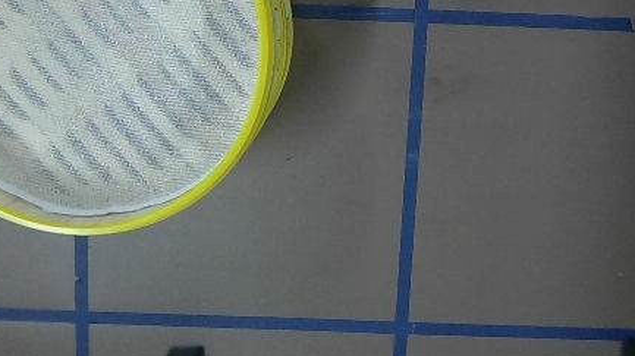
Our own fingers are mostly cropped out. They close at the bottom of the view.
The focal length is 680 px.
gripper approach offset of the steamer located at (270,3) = 22 cm.
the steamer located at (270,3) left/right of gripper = Left.
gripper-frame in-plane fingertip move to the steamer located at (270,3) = 6 cm left; 9 cm up.
